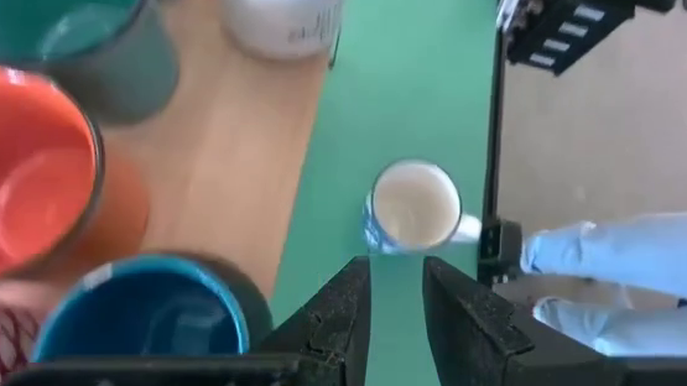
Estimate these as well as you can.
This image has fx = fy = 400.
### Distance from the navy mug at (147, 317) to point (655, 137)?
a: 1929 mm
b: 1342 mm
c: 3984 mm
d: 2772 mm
a

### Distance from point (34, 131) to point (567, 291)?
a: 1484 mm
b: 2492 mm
a

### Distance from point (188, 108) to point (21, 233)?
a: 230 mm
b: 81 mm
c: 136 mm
c

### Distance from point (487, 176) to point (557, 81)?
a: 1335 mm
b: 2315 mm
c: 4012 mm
a

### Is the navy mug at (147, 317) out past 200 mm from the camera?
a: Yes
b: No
a

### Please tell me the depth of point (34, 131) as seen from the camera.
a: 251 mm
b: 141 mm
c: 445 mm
a

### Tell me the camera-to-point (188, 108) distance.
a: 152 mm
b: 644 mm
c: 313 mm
c

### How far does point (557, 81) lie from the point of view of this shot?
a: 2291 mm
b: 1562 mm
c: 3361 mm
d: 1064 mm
b

